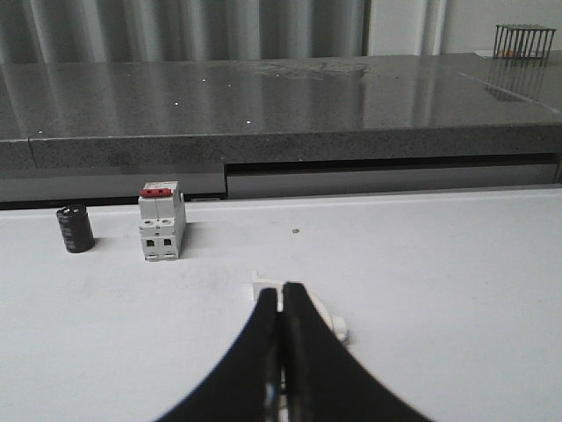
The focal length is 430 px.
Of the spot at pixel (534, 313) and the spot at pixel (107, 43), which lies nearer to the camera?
the spot at pixel (534, 313)
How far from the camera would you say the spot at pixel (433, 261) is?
roughly 18.0 inches
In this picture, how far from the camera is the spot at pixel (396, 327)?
roughly 14.6 inches
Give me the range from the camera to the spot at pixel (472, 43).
roughly 43.2 inches
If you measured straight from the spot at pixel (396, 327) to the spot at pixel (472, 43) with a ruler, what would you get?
roughly 38.0 inches
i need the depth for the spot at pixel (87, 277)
roughly 17.3 inches
